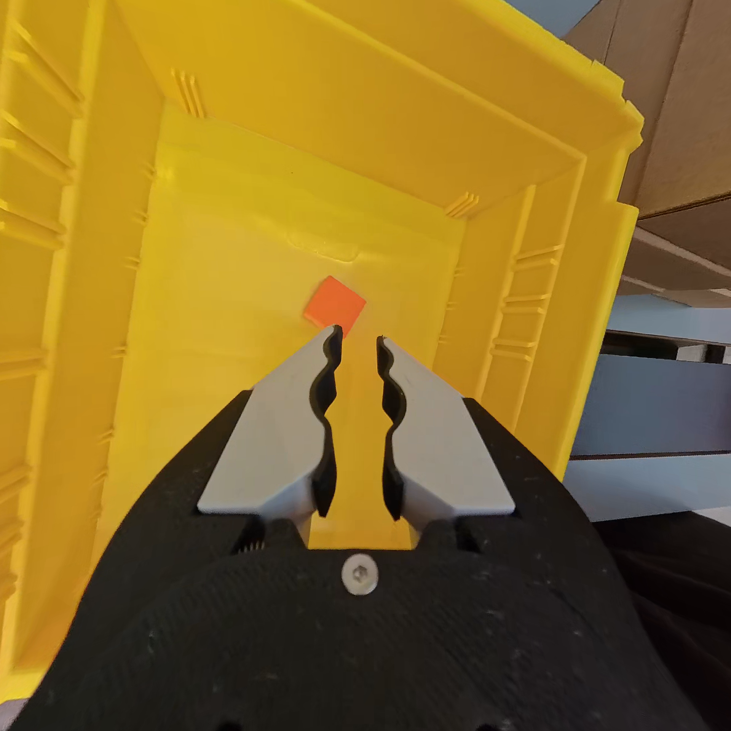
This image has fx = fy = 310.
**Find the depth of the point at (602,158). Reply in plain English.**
The distance between the camera and the point at (602,158) comes out to 13.1 cm.

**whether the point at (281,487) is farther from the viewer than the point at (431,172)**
no

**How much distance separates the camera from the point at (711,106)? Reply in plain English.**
The picture puts the point at (711,106) at a depth of 12.0 cm.

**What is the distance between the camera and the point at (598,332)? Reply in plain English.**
The camera depth at the point at (598,332) is 12.4 cm.

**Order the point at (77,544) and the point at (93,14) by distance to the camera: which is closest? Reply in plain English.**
In the comparison between the point at (77,544) and the point at (93,14), the closer to the camera is the point at (93,14).

